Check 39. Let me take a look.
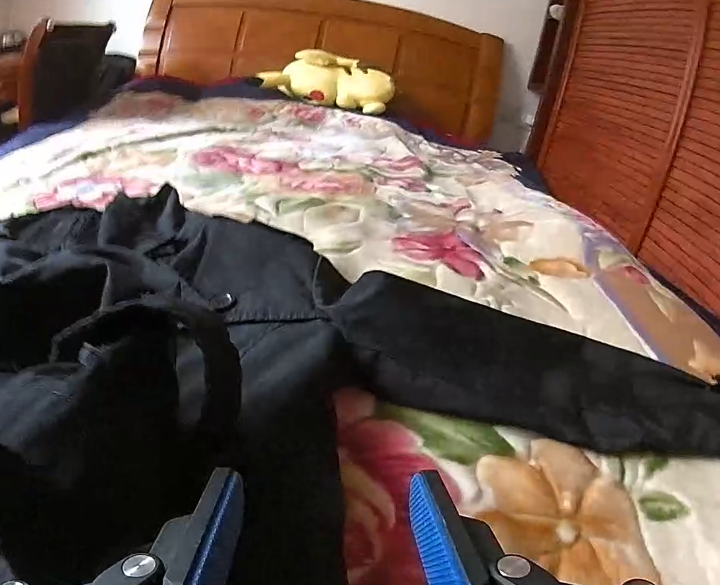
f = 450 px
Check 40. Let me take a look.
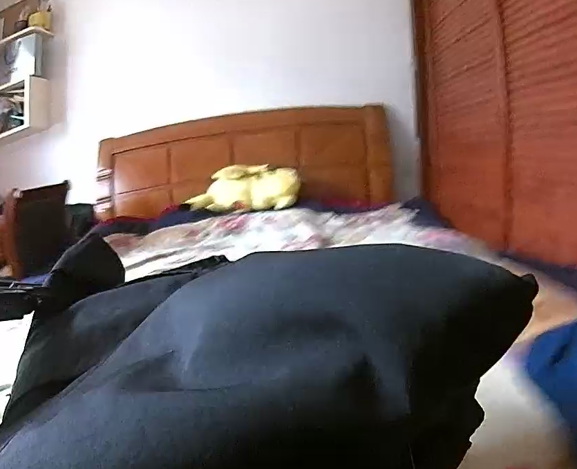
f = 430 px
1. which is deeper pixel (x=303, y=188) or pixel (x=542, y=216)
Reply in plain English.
Of pixel (x=303, y=188) and pixel (x=542, y=216), the camera is farther from pixel (x=303, y=188).
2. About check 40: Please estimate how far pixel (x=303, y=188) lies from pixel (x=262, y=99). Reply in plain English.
distance from pixel (x=303, y=188) to pixel (x=262, y=99) is roughly 0.503 m
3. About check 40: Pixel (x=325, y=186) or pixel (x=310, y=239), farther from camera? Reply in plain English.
Of pixel (x=325, y=186) and pixel (x=310, y=239), the camera is farther from pixel (x=325, y=186).
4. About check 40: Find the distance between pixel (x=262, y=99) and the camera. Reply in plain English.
Pixel (x=262, y=99) has a depth from the camera of 2.019 m.
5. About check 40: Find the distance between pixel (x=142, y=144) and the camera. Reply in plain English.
Looking through the camera, pixel (x=142, y=144) is about 1.997 m away.
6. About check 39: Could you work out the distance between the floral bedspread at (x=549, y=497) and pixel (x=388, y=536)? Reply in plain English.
The direct distance between the floral bedspread at (x=549, y=497) and pixel (x=388, y=536) works out to 0.116 m.
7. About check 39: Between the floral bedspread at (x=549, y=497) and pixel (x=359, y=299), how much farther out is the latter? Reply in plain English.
The distance from the camera to pixel (x=359, y=299) exceeds that to the floral bedspread at (x=549, y=497) by 0.080 m.
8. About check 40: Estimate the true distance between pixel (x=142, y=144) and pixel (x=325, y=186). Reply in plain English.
A straight line from pixel (x=142, y=144) to pixel (x=325, y=186) would be 0.921 m long.
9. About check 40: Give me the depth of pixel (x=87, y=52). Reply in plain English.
Pixel (x=87, y=52) appears at a camera distance of 1.995 m.
